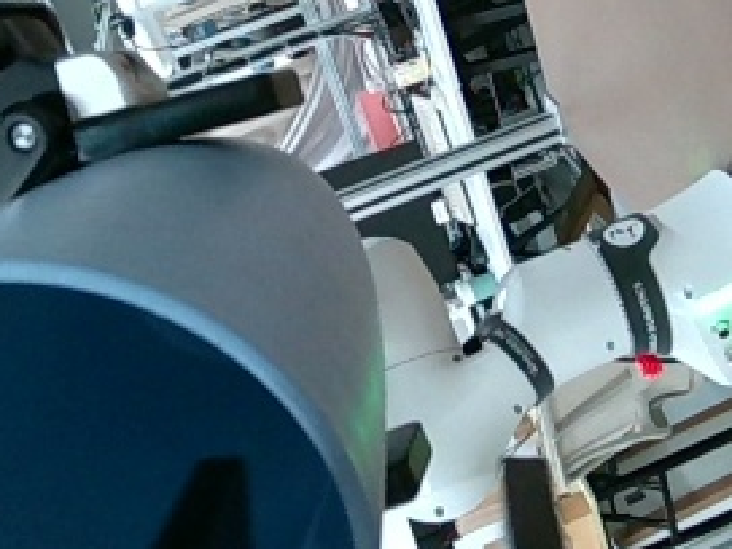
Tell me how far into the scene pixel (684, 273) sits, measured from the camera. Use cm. 86.3 centimetres
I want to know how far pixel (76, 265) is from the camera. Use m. 0.132 metres
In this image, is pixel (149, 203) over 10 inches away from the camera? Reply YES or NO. NO
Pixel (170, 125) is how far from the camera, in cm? 20.4 centimetres
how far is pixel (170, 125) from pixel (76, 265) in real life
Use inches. 3.1 inches
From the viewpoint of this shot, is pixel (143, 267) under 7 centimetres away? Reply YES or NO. NO
